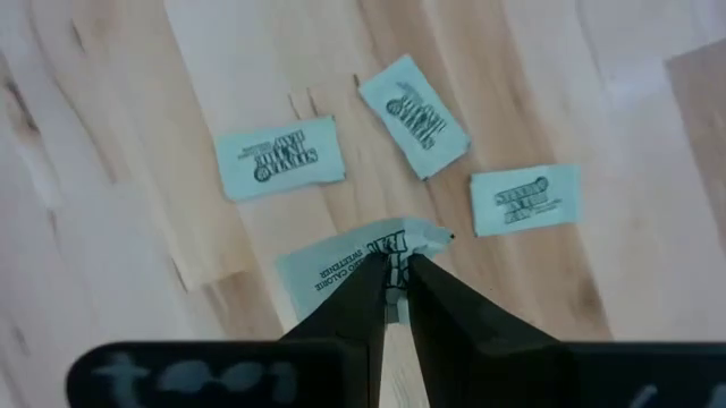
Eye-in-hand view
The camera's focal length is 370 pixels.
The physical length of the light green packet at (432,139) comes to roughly 6.1 centimeters.
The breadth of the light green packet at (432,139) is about 3.4 centimeters.
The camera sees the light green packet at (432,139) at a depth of 20.0 centimeters.
